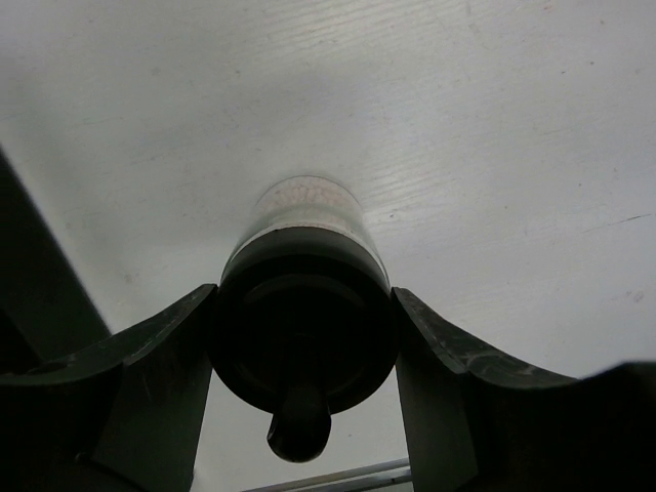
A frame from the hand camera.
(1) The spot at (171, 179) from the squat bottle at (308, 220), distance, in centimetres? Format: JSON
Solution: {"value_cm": 11.8}
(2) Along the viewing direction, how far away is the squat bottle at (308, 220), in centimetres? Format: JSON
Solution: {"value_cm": 13.8}
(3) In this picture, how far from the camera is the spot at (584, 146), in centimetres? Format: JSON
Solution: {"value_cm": 21.3}
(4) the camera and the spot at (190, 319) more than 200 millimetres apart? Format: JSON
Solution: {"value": false}
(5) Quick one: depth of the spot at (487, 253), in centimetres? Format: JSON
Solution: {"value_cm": 23.9}
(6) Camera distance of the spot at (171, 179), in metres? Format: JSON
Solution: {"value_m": 0.221}
